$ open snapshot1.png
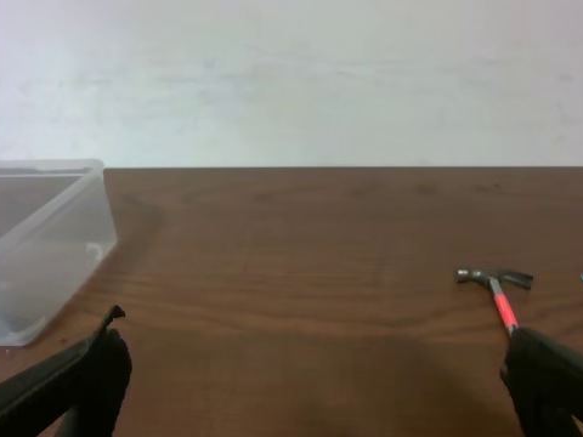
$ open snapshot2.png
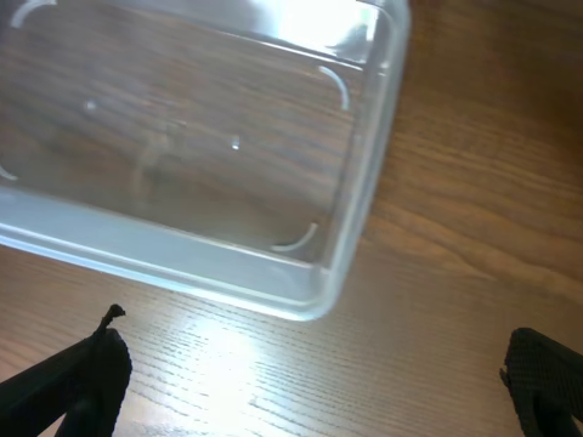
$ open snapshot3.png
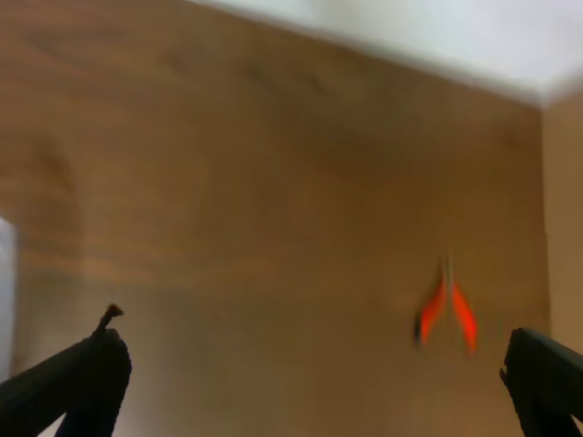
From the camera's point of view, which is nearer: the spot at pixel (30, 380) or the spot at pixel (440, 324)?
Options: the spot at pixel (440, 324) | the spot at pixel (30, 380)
the spot at pixel (30, 380)
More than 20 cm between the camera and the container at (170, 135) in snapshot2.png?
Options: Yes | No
Yes
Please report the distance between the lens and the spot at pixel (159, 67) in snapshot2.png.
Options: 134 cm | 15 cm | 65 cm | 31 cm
31 cm
